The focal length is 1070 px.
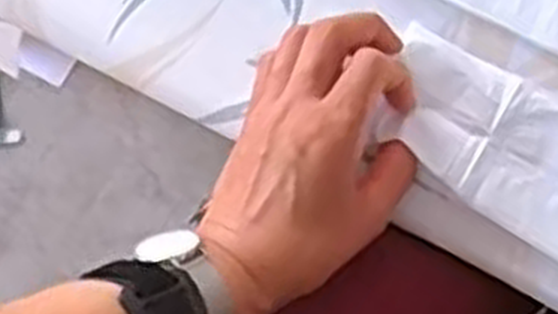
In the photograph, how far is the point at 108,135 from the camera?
112.8cm

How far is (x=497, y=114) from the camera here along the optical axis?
556 millimetres

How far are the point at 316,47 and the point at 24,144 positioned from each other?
0.677 metres

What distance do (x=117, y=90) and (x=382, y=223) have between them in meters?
0.651

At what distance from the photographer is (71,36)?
59.0cm

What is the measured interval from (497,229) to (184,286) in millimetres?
170

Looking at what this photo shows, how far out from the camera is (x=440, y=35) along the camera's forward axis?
1.876ft

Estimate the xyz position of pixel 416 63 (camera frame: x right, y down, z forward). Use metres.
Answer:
(0.073, -0.050, 0.563)

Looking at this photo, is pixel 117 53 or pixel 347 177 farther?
pixel 117 53

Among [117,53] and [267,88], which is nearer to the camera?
[267,88]

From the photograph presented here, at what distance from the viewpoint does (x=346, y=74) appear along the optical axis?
0.513 meters

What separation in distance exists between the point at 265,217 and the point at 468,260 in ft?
0.381

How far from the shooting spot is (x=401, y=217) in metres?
0.544

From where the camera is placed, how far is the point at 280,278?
0.507 meters

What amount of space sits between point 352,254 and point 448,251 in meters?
0.059

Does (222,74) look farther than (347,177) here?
Yes

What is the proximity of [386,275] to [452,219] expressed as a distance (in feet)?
0.147

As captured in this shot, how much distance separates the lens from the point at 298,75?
517 millimetres

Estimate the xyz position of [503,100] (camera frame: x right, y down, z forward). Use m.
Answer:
(0.119, -0.030, 0.557)

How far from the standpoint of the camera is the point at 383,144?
54.2 centimetres

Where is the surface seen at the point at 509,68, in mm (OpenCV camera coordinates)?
(124, -48, 566)
